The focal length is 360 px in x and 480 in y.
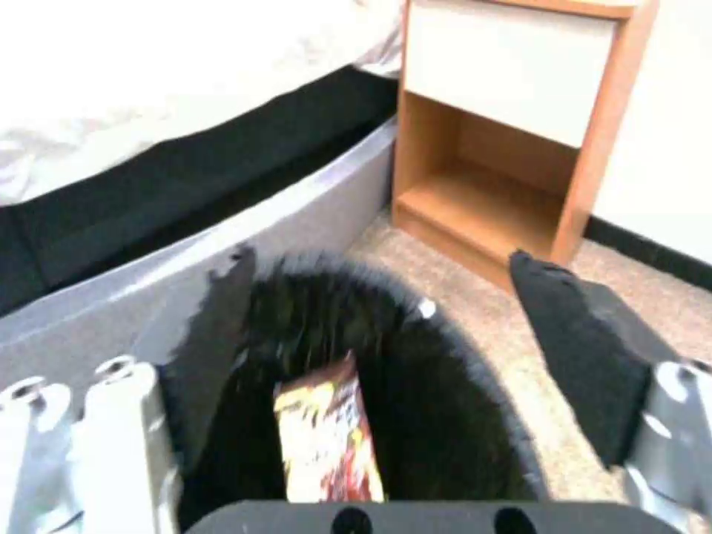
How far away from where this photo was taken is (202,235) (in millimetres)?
576

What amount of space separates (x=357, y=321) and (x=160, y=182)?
391 mm

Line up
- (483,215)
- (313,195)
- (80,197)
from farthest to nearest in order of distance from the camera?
(483,215), (313,195), (80,197)

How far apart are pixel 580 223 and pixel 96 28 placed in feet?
2.94

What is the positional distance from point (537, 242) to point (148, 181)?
0.76 metres

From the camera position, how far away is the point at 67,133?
39.7 cm

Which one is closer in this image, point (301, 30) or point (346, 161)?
point (301, 30)

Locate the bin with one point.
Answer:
(452,414)

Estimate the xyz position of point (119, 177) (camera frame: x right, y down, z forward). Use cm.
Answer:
(-31.2, -9.0, 47.0)

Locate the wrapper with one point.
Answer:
[326, 440]

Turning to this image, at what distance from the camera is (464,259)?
2.760 feet

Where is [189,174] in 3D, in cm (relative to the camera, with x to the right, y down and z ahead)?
(-25.0, -10.6, 53.9)

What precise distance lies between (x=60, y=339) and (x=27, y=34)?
0.932 feet

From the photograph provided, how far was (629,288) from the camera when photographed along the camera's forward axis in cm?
81.6

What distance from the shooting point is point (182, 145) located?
51.6cm

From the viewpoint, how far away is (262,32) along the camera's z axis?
20.94 inches

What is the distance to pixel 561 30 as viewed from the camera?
1.820ft

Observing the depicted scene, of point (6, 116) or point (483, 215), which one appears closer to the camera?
point (6, 116)

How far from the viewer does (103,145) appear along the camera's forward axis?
43.1cm
